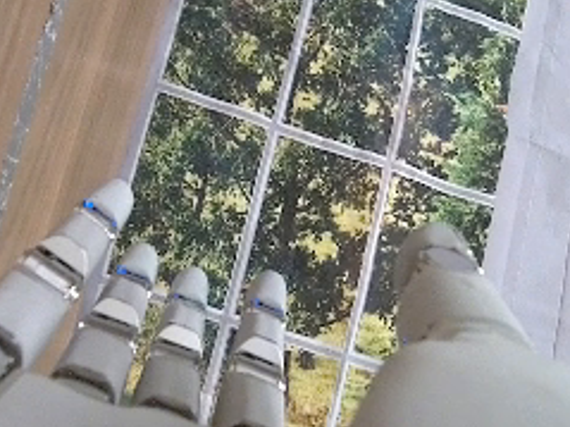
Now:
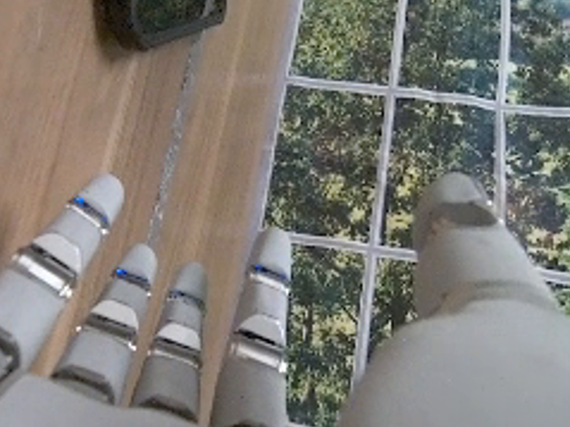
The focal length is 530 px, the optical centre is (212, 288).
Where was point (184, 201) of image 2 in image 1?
[83, 25]
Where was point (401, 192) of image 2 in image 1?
[314, 68]
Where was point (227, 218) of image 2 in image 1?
[128, 57]
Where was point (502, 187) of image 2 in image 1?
[408, 83]
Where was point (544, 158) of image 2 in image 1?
[451, 62]
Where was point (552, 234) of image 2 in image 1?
[441, 142]
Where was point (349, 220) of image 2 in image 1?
[256, 89]
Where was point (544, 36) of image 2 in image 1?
out of view
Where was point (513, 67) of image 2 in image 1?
out of view
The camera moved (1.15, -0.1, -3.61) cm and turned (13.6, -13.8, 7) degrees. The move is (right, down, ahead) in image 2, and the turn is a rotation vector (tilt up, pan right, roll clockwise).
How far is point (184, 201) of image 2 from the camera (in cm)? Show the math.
Same point in image 1: (83, 25)
Lens distortion: small, but non-square pixels can throw off triangulation
Estimated depth ~ 39.0 cm
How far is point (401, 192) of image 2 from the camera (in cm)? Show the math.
Same point in image 1: (314, 68)
Lens distortion: small, but non-square pixels can throw off triangulation
Estimated depth ~ 60.2 cm
